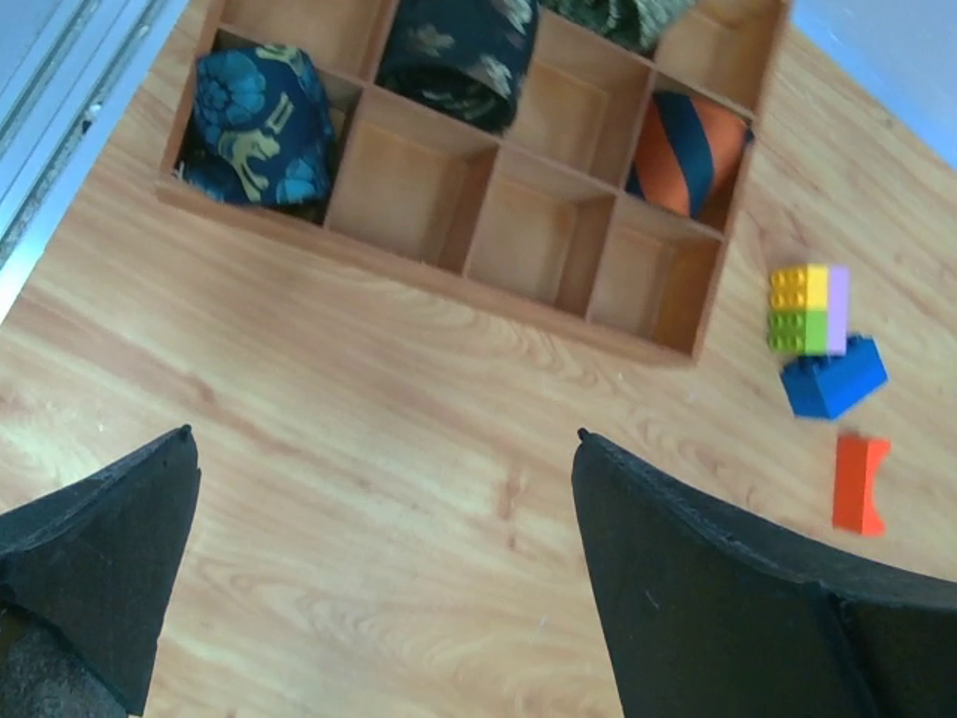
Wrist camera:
<question>Which one is closer to the lens, the wooden tray near (571, 232) or the blue-patterned fabric near (262, 123), in this image?</question>
<answer>the blue-patterned fabric</answer>
<question>I'm wondering whether the blue-patterned fabric near (262, 123) is less wide than 30 millimeters.</question>
<answer>no</answer>
